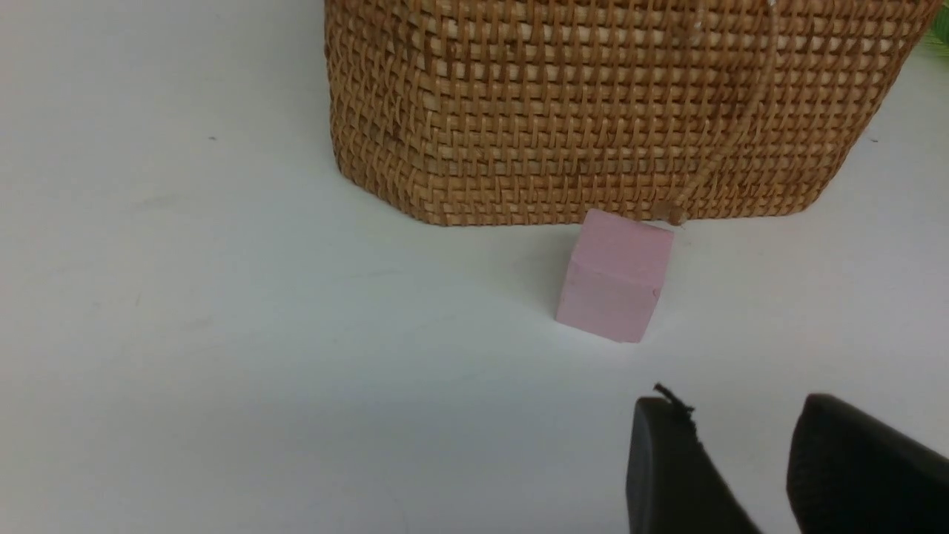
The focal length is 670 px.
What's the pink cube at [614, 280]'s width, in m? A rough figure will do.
Around 0.03 m, I'd say.
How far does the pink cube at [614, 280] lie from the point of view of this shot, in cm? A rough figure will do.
Its depth is about 24 cm.
